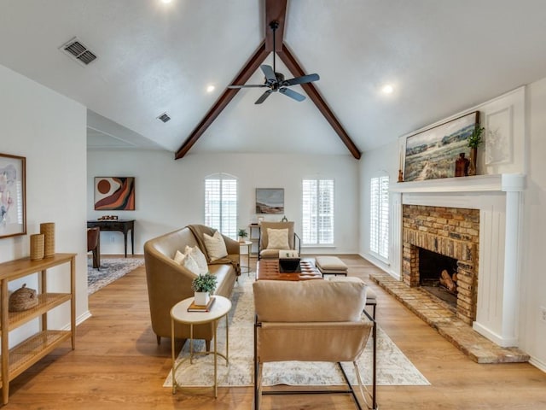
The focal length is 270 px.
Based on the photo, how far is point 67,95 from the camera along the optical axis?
10.5 ft

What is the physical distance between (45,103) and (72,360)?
107 inches

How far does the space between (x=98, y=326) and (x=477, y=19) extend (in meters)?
5.31

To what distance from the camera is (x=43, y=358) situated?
2.77 m

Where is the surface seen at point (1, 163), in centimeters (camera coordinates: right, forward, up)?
(-251, 249, 38)

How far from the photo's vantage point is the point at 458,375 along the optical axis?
2512mm

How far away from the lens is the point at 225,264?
4.50 m

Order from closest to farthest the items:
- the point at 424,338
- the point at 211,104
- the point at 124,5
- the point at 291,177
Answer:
the point at 124,5 < the point at 424,338 < the point at 211,104 < the point at 291,177

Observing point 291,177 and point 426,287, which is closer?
point 426,287

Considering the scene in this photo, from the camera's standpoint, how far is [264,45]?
447 cm

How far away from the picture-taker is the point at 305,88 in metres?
5.37

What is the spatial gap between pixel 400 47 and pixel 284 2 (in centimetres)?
155

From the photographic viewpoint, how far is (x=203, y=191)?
7.37 metres

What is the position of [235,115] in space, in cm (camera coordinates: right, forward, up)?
(-87, 620, 205)

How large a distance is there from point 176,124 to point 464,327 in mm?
5800

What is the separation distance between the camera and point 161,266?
9.23 feet

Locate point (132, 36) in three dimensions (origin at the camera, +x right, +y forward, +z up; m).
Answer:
(-1.53, 2.95, 1.84)

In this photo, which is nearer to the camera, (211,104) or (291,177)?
(211,104)

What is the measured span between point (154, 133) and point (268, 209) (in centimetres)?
340

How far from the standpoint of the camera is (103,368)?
2596 millimetres

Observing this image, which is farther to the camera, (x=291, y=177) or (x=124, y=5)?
(x=291, y=177)

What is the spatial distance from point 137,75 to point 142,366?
3416mm

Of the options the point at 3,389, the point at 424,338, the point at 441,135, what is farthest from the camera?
the point at 441,135
